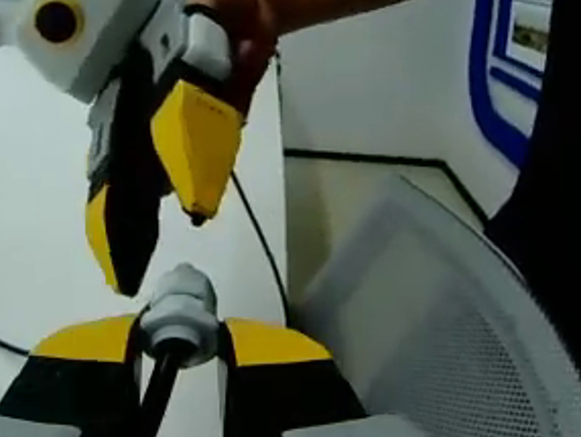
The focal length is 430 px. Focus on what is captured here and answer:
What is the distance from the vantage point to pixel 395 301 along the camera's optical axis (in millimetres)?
352

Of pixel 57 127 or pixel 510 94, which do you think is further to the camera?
pixel 510 94

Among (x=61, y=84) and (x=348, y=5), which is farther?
(x=348, y=5)

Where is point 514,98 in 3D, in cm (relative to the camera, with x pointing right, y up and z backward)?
(112.8, 49.8, -184.6)

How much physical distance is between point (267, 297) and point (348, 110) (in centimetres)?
223.5

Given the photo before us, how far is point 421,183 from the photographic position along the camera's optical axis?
2.558 metres

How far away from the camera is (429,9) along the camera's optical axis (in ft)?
7.263

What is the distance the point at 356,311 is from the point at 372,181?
7.117 ft

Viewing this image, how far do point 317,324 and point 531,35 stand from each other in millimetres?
1844

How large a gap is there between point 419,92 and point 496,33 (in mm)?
672

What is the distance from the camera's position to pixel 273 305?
17.61 inches

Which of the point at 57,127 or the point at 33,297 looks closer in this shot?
the point at 33,297

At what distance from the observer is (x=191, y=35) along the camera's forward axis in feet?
0.530

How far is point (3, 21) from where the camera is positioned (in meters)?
2.119

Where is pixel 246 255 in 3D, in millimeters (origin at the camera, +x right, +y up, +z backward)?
(-51, -44, -517)

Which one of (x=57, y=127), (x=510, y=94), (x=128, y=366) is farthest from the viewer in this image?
(x=510, y=94)

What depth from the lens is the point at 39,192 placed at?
1.826 feet

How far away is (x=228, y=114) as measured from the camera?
0.496 ft

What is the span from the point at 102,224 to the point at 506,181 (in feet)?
7.213

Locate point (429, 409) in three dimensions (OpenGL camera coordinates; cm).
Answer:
(10.7, -14.0, -28.0)

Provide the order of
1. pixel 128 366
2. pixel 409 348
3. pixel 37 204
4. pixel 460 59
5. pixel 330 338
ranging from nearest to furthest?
pixel 128 366, pixel 409 348, pixel 330 338, pixel 37 204, pixel 460 59

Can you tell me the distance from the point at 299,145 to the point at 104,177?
2.517 metres

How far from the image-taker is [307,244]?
1.913m
